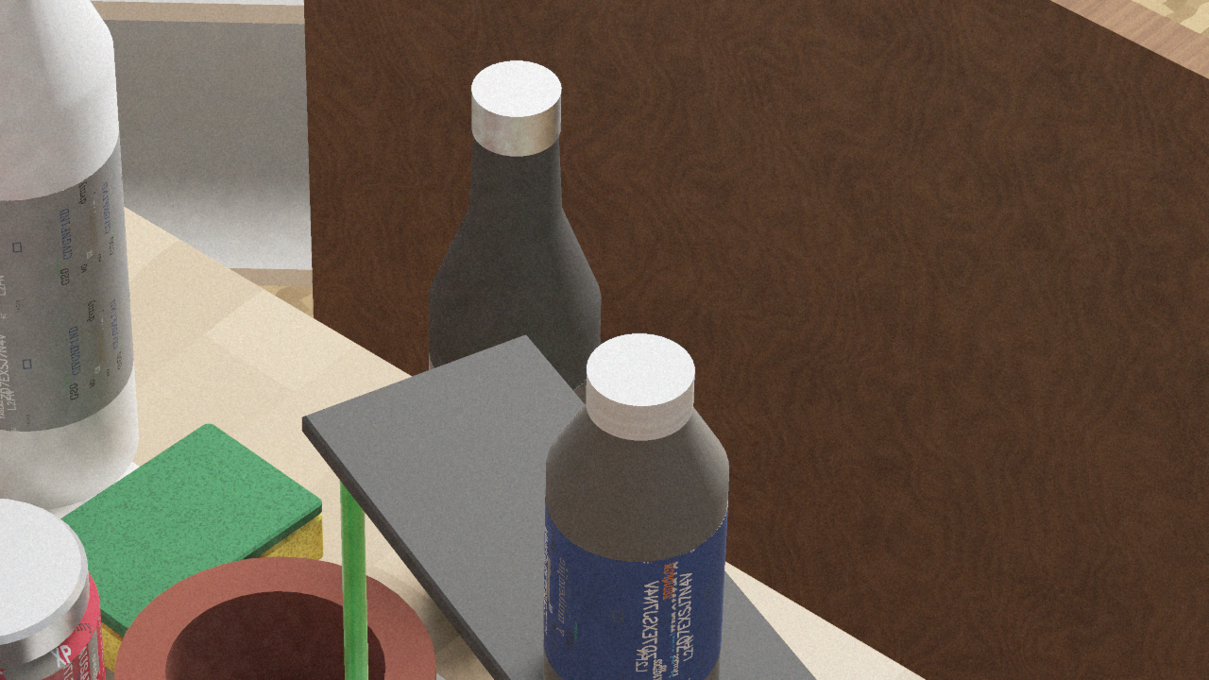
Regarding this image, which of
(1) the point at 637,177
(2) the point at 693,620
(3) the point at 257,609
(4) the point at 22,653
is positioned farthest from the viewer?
(1) the point at 637,177

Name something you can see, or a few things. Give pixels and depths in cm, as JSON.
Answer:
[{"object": "bottle", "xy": [635, 524], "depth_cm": 130.9}]

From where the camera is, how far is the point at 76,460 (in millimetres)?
1739

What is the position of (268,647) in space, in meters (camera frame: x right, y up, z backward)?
(-0.119, -0.109, -1.670)

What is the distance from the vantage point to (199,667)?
1.659m

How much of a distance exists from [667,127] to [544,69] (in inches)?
13.88

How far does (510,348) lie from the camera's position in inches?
58.76

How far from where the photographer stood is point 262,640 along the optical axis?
1.668 m

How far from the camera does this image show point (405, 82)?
2034mm

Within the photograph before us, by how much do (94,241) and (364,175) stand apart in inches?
16.42

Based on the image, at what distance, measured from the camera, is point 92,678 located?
5.025ft

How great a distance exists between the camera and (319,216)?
6.985 ft

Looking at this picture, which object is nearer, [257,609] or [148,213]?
[257,609]

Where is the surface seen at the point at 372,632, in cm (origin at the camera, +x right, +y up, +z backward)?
(-8.1, -10.2, -163.9)

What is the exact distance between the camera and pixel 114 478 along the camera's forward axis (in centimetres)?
176.1

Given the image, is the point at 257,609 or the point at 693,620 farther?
the point at 257,609

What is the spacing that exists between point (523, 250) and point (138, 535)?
0.200 metres

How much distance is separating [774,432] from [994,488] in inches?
4.65
